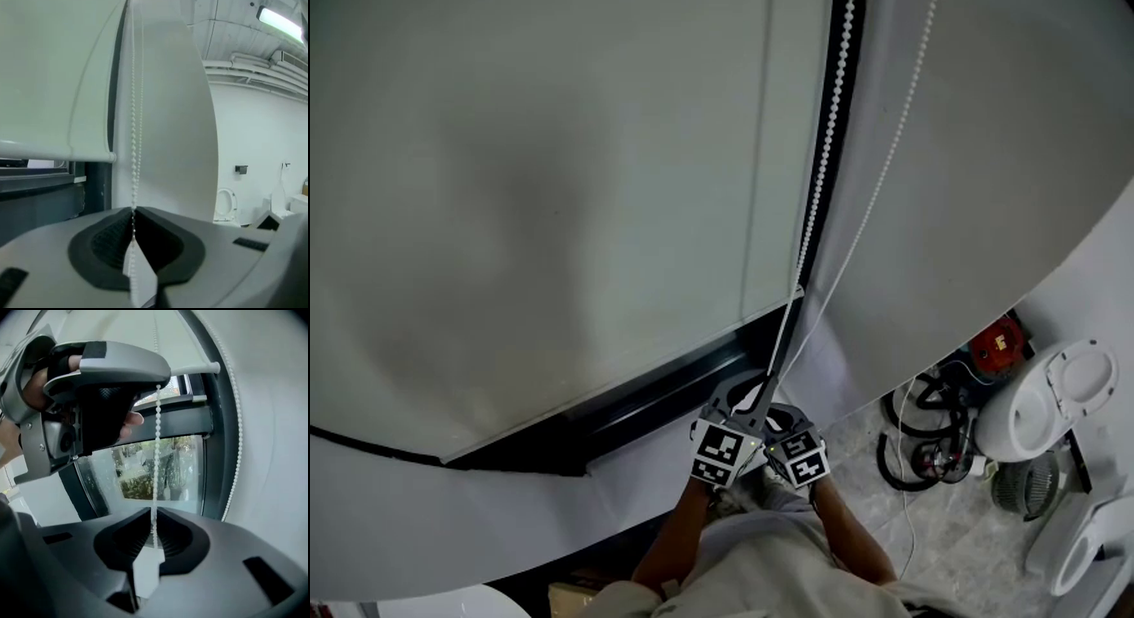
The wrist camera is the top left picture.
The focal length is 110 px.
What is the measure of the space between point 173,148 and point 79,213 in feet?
0.836

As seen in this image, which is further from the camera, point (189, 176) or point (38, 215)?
point (189, 176)

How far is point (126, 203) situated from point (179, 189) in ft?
0.400

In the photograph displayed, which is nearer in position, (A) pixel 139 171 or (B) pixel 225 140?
(A) pixel 139 171

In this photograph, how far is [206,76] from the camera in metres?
0.228

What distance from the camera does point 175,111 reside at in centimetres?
23.5

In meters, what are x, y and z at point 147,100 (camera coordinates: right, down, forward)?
(-0.012, -0.126, 0.246)

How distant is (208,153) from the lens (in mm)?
219

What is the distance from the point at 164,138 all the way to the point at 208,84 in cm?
16.6

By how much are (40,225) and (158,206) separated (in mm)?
219

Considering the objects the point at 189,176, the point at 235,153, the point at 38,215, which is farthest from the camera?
the point at 235,153

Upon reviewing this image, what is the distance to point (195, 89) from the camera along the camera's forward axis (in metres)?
0.230

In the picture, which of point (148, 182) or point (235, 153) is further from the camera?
point (235, 153)

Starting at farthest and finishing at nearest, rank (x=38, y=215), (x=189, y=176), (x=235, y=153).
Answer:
(x=235, y=153) → (x=189, y=176) → (x=38, y=215)

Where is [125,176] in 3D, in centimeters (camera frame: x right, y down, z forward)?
(-6.3, 5.2, 24.0)

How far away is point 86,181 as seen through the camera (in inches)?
8.25

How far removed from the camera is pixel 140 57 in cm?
25.7

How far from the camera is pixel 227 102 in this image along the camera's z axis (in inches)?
68.72

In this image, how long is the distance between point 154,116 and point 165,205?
7.54 inches

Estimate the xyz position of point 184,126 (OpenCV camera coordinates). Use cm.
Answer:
(6.4, -5.6, 23.0)

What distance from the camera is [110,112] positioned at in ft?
0.762

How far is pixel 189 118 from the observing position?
0.229 m

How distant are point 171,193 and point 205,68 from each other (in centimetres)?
203.1
